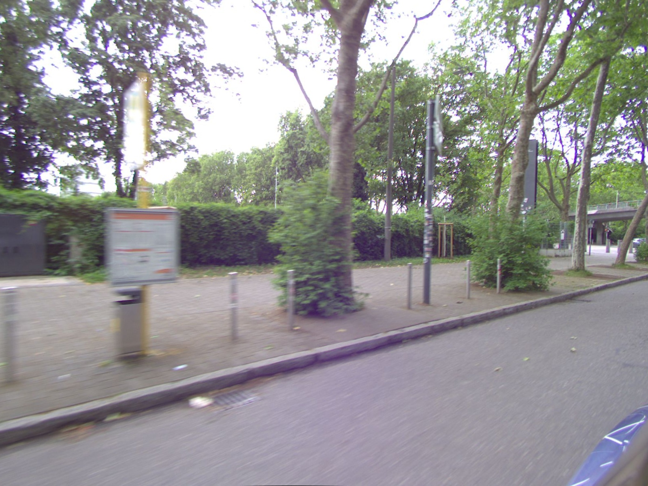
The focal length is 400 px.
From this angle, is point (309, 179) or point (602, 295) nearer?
point (309, 179)

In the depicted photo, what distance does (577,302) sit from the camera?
35.4 feet

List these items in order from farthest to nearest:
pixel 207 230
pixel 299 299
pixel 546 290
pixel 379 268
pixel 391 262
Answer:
pixel 391 262
pixel 379 268
pixel 207 230
pixel 546 290
pixel 299 299

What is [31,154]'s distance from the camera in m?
21.0

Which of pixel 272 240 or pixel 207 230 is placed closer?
pixel 272 240

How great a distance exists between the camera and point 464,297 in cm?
992

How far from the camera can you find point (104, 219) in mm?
11776

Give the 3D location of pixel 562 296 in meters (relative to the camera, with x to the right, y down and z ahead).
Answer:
(6.50, 1.41, 11.51)

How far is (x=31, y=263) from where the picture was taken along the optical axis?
10399mm

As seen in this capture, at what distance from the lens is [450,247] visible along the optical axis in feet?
83.1

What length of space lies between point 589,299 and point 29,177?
27.2 meters

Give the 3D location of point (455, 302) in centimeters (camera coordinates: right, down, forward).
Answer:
(295, 129, 932)

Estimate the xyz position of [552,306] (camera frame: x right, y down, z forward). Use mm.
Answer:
(5405, 1462, 10010)

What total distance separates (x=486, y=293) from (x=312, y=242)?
18.4ft

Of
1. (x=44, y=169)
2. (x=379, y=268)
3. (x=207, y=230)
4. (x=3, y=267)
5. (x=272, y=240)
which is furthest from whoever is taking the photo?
(x=44, y=169)

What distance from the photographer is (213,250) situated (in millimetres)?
14648

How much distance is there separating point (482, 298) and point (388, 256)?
1000cm

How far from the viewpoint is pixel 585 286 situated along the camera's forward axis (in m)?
13.3

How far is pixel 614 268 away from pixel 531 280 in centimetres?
1246

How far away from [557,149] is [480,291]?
129ft

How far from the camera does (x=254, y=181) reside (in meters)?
70.8

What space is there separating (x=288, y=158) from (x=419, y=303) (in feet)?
99.5
